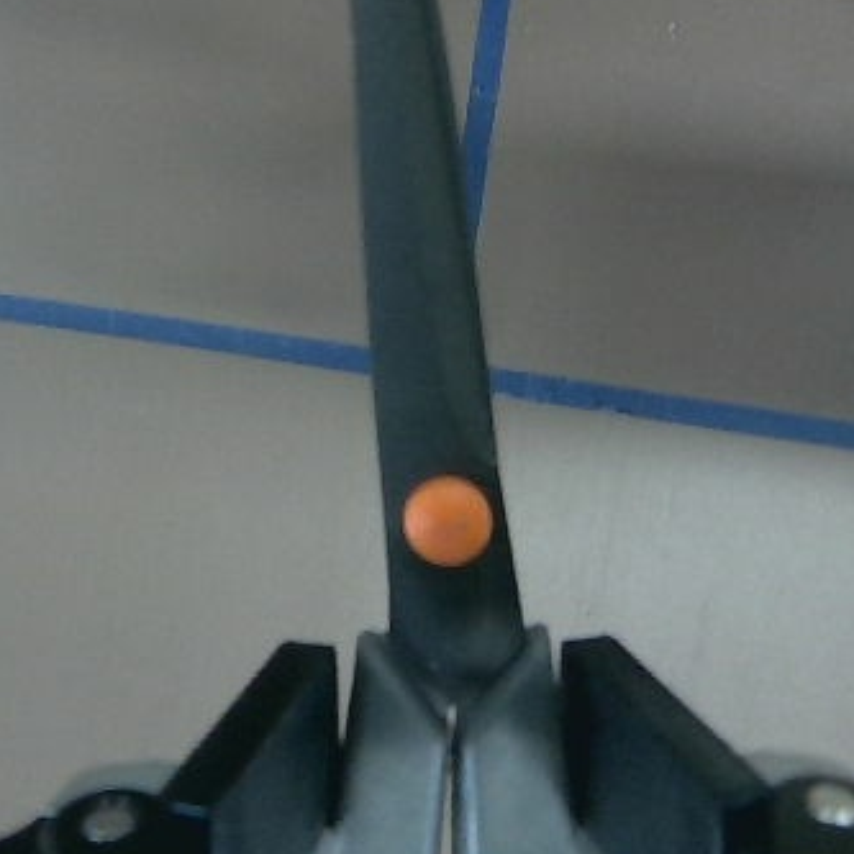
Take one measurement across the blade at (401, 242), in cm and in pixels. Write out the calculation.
True size ≈ 1.4 cm
Edge pixels: (365, 248), (467, 234)
Apparent size = √((467 − 365)² + (248 − 234)²) = 103 px
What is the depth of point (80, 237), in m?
0.43
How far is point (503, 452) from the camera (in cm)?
42.6
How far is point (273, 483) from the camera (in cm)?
43.3
